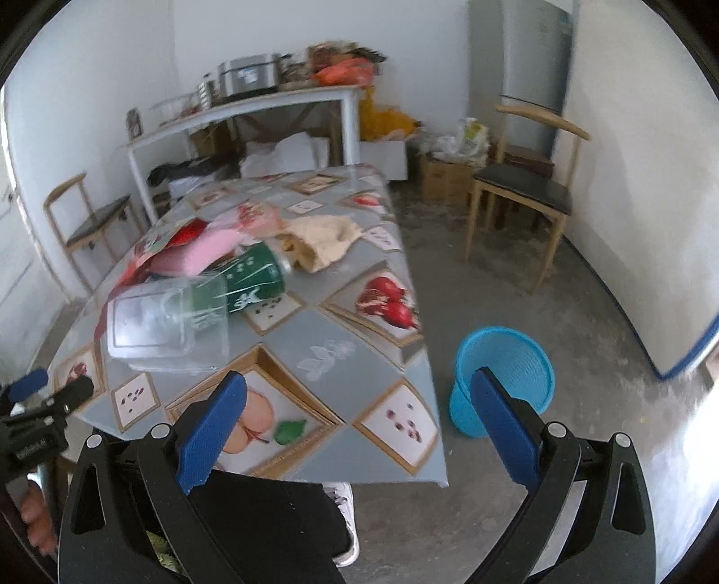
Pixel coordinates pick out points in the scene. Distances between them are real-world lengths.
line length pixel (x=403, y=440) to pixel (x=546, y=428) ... 15.8cm
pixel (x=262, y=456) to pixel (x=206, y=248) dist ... 22.0cm
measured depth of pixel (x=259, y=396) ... 23.9cm
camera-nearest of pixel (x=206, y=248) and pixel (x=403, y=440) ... pixel (x=403, y=440)
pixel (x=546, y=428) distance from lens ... 6.3cm
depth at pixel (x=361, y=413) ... 21.8cm
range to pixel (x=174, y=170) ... 112.3cm
